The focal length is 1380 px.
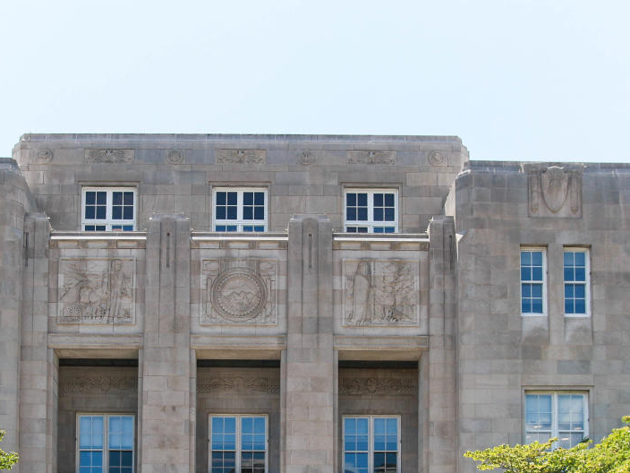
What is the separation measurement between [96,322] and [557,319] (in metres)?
12.2

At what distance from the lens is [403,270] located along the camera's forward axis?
37.2 meters

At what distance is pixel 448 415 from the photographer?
3634 centimetres

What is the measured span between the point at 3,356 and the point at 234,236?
6.88 m

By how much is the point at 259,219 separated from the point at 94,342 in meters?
7.27

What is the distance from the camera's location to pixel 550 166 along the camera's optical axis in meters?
37.8

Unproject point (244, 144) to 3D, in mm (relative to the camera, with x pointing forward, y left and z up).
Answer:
(41615, 2111, 2751)

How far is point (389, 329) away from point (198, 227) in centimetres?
733

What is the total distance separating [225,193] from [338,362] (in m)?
6.81

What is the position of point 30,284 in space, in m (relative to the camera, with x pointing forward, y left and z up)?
(36.54, 7.57, -1.27)

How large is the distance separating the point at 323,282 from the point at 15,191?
865 cm

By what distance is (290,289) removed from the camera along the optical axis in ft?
120

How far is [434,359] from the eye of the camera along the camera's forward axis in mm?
36539

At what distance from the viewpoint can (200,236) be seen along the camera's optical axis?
122 ft

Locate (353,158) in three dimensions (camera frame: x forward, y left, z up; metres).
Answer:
(41.70, -1.16, 2.34)

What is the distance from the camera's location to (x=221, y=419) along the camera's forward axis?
38.6 metres

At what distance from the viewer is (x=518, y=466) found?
33.1m

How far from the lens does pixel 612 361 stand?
3675cm
